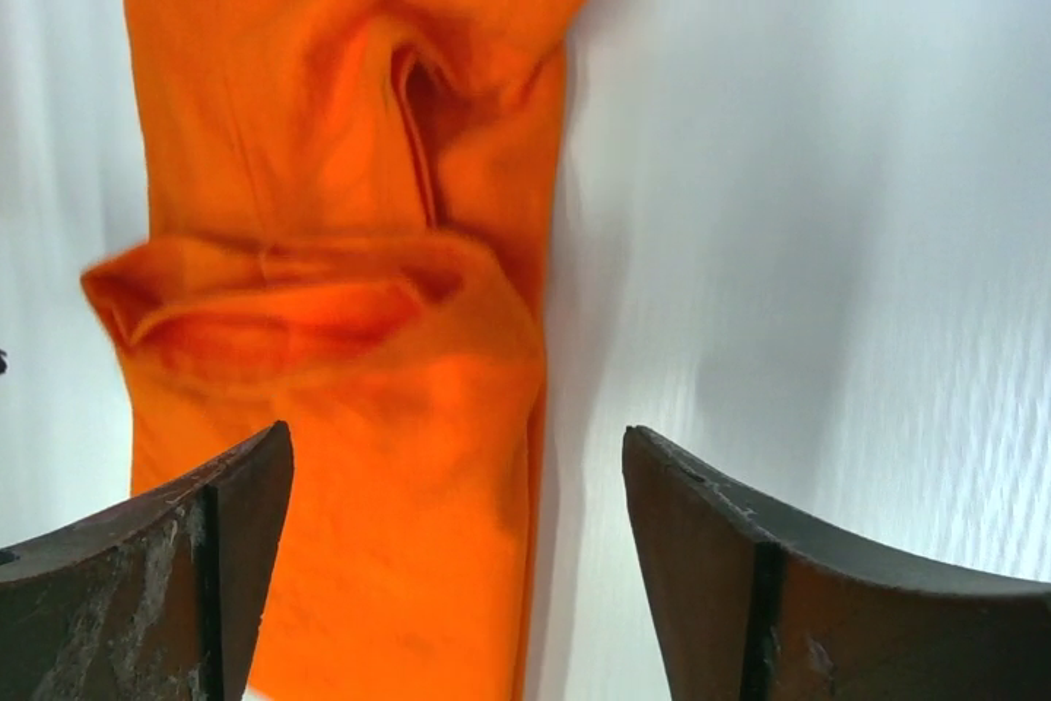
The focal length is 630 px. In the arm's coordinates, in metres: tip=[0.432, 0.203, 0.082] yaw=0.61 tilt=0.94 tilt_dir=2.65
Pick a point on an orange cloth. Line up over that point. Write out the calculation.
Orange cloth: pixel (320, 303)
Where the gripper would land: (552, 411)
Offset right in the picture ≈ -0.078 m
Offset up in the picture ≈ 0.034 m
Picture right, in the arm's axes = (cos(yaw), sin(yaw)) = (cos(0.61), sin(0.61)) = (0.820, 0.573)
Picture up, in the arm's axes = (-sin(yaw), cos(yaw)) = (-0.573, 0.820)
Move = offset right × picture right + offset up × picture up = -0.078 × (0.820, 0.573) + 0.034 × (-0.573, 0.820) = (-0.083, -0.017) m
Target = tip + move = (0.432, 0.203) + (-0.083, -0.017) = (0.349, 0.186) m
Length of the move = √((-0.083)² + (-0.017)²) = 0.085 m
Lined up before the move (within 0.02 m)? 0.085 ≥ 0.02, so no
